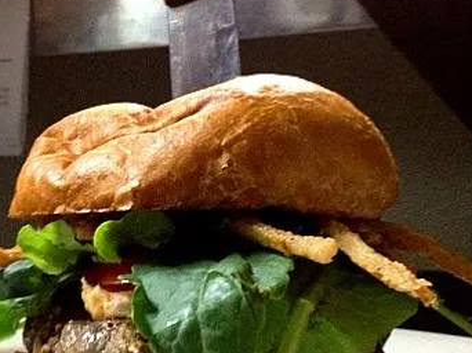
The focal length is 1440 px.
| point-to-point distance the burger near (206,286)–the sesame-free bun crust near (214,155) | 4 centimetres. |
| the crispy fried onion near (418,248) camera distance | 42 centimetres. |
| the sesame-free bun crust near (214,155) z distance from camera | 40 centimetres. |
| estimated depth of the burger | 38 centimetres. |
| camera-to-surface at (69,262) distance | 44 centimetres. |
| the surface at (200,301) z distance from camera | 38 centimetres. |
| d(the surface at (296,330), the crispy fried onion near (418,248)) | 6 centimetres. |
